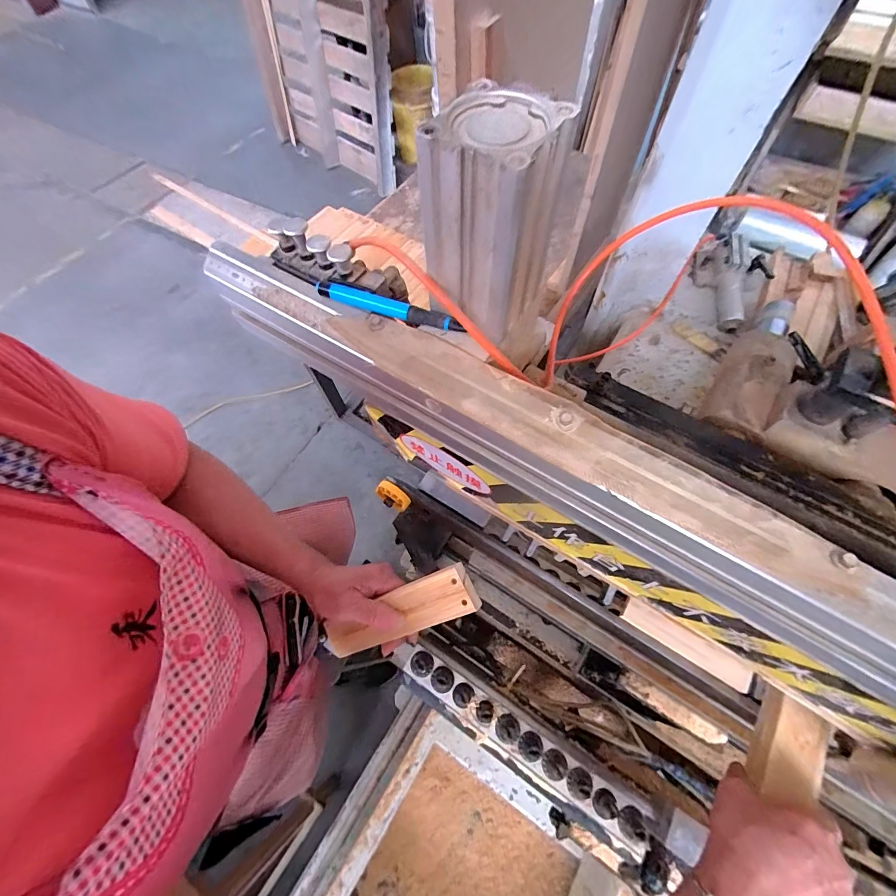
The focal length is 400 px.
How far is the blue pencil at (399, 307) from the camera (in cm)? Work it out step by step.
Edge pixels: (316, 286), (465, 331)
Physical size across the line of sight ≈ 11.8 cm
Size in the image = √((465 − 316)² + (331 − 286)²) = 156 px
Distance from the camera = focal length × physical size / size in the image = 400 × 11.8 / 156 = 30.3 cm
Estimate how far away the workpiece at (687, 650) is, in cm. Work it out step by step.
Edge pixels: (625, 604), (752, 682)
Physical size across the line of sight ≈ 15.5 cm
Size in the image = √((752 − 625)² + (682 − 604)²) = 149 px
Distance from the camera = focal length × physical size / size in the image = 400 × 15.5 / 149 = 41.6 cm
